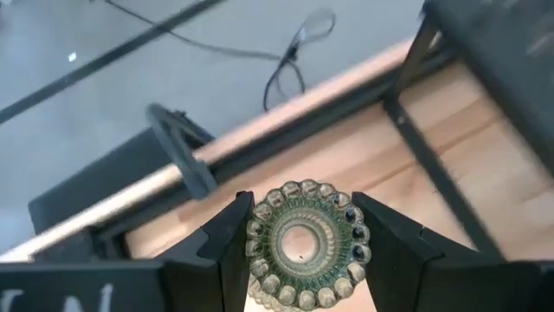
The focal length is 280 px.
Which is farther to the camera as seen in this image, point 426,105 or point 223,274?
point 426,105

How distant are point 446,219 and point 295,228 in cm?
19.6

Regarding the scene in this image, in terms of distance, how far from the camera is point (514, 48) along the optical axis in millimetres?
111

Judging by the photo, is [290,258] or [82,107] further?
[82,107]

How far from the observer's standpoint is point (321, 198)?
0.09 metres

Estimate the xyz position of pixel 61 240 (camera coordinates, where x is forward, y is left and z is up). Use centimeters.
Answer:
(25.7, 20.1, -7.5)

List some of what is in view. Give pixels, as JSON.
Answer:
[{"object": "pale green holder", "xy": [305, 243]}]

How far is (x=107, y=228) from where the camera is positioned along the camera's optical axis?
255 millimetres

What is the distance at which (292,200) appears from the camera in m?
0.09

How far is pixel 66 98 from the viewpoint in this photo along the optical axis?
134.7cm

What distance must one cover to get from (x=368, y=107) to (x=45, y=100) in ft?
5.49

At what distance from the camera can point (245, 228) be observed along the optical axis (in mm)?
82

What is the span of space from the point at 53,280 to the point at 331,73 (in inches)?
48.45

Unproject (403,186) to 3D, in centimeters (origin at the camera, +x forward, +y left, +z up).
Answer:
(23.8, -10.6, -2.3)

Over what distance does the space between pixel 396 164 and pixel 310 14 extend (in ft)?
3.92

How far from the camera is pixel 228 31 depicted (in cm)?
128.3

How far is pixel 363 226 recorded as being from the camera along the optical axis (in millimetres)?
87

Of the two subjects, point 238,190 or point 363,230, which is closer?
point 363,230
